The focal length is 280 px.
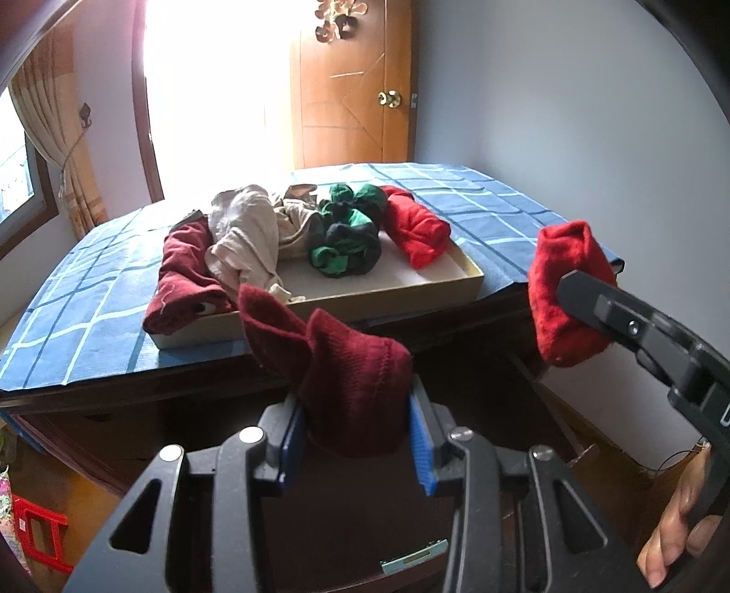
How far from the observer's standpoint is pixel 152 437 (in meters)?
0.210

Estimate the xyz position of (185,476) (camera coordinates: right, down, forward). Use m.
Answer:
(-0.050, 0.048, 0.059)

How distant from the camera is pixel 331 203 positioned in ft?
0.984

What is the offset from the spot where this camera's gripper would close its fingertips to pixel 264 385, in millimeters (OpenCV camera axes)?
(-84, 32, 108)

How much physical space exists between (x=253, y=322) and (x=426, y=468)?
0.250ft

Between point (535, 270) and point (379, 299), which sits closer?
point (535, 270)

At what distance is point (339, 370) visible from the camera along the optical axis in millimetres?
105

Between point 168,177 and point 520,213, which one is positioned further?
point 168,177

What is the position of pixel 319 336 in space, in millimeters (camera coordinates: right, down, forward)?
(-15, 10, 108)

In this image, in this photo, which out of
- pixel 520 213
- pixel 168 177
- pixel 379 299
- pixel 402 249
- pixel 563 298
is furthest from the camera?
pixel 168 177

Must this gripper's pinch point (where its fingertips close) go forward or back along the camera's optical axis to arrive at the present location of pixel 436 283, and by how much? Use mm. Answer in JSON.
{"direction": "forward", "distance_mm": 99}

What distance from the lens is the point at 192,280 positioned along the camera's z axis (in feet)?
0.676

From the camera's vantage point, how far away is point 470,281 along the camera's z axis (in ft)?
0.785

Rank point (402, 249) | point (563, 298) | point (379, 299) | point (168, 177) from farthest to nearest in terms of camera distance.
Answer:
point (168, 177) > point (402, 249) > point (379, 299) > point (563, 298)

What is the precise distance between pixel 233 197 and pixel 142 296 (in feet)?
0.535

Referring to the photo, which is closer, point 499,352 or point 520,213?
point 499,352

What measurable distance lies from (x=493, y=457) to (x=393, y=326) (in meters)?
0.181

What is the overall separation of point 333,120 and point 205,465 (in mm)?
1312

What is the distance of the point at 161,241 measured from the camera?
14.52 inches

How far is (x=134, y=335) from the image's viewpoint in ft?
0.702

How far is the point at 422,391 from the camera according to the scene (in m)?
0.104

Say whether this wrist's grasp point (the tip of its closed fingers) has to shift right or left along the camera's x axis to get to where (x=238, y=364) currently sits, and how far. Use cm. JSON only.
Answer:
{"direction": "left", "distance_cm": 9.8}

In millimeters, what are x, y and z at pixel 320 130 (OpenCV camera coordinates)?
(-172, -857, 1110)

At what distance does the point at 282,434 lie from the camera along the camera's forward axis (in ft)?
0.258

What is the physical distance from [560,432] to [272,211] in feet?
1.297

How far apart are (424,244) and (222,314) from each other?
0.210 m

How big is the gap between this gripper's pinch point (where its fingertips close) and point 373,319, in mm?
112
